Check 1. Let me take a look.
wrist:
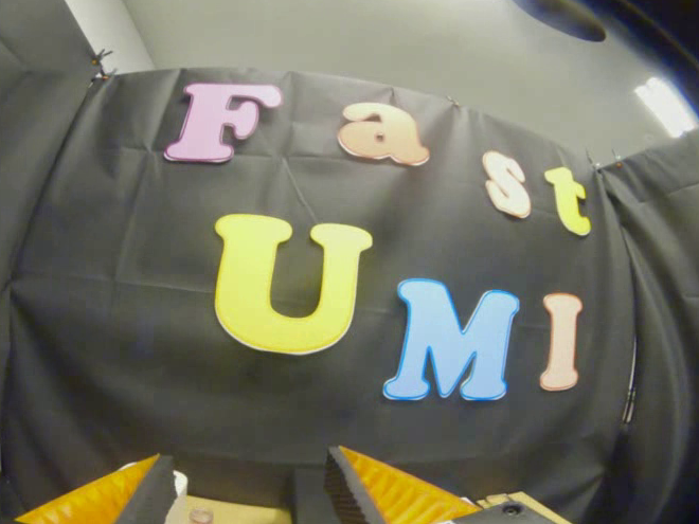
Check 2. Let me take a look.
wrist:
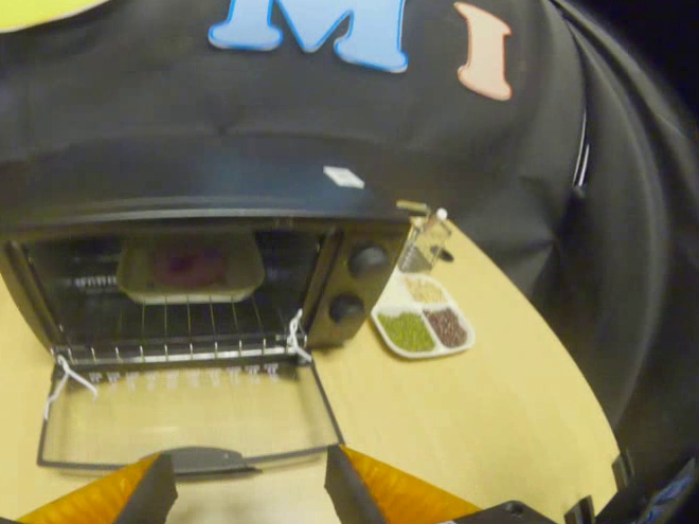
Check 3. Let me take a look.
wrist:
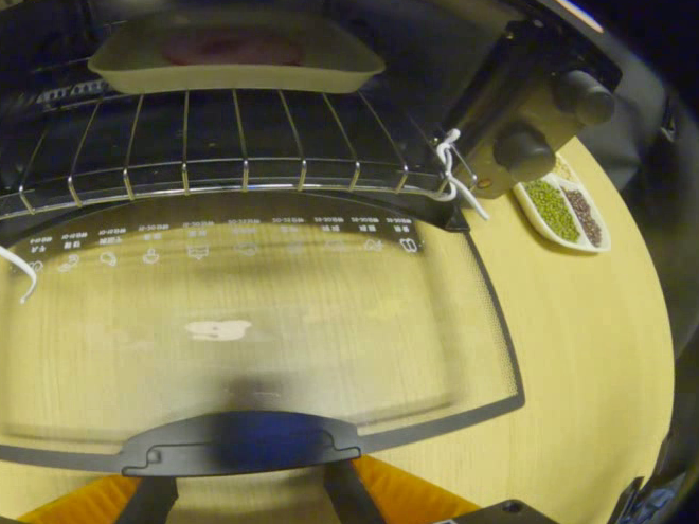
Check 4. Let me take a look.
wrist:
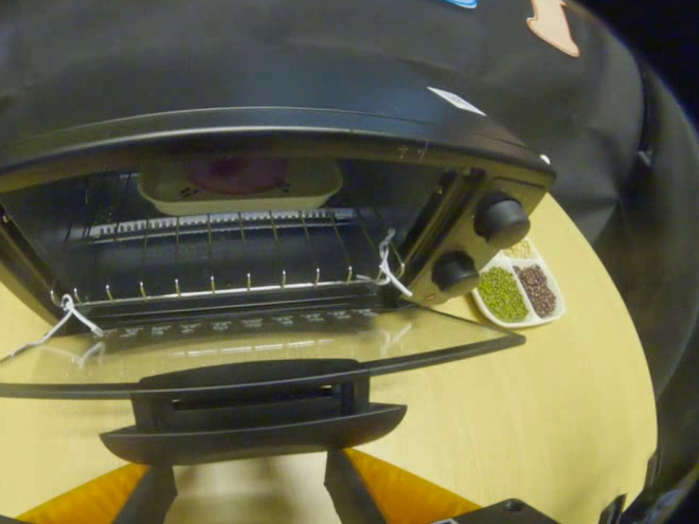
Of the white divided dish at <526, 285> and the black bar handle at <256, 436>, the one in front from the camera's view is the black bar handle.
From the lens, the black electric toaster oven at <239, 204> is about 257 mm away.
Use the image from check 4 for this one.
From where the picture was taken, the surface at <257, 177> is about 274 mm away.
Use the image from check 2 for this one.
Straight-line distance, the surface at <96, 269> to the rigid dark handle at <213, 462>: 271 mm.
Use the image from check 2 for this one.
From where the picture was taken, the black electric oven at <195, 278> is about 343 mm away.
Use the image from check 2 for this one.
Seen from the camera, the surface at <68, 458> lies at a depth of 172 mm.
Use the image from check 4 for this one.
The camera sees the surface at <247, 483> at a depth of 173 mm.
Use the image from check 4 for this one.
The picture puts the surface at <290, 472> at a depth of 187 mm.
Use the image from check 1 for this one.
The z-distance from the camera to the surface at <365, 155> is 877 mm.
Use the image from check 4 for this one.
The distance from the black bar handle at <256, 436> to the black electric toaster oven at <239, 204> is 210 mm.
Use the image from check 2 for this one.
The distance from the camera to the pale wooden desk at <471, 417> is 368 mm.
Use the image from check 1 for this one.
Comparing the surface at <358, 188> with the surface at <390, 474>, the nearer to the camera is the surface at <390, 474>.
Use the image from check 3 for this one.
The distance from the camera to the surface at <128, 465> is 79 mm.
